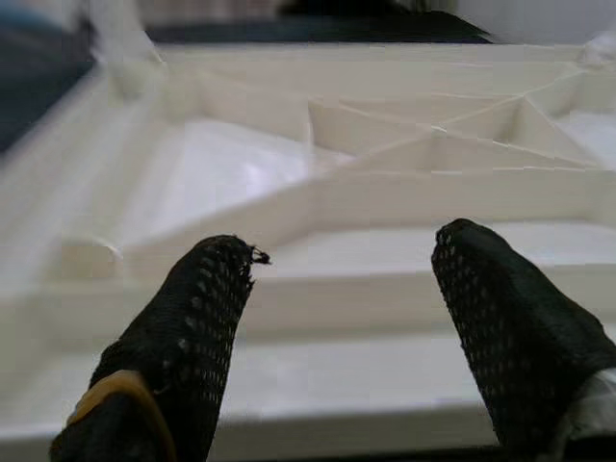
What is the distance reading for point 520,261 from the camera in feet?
0.238

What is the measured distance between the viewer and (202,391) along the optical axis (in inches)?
2.57

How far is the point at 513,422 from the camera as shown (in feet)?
0.209

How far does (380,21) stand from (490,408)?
95.1cm

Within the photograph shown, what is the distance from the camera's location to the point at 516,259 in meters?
0.073

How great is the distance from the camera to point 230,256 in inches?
3.50

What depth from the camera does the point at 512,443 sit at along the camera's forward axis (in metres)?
0.064

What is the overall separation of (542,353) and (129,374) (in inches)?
2.42

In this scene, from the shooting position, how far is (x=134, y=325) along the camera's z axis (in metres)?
0.065

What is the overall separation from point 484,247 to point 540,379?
0.090ft

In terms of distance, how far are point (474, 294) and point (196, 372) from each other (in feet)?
0.179

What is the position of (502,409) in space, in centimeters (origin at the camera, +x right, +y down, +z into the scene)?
(3.3, 3.2, 6.6)

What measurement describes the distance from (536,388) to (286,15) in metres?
1.030

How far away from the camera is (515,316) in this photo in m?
0.065

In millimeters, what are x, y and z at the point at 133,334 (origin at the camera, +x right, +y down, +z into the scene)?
(-28, 18, 62)

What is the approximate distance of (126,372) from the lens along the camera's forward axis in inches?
2.21

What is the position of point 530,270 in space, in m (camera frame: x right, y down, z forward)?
(0.039, 0.009, 0.069)
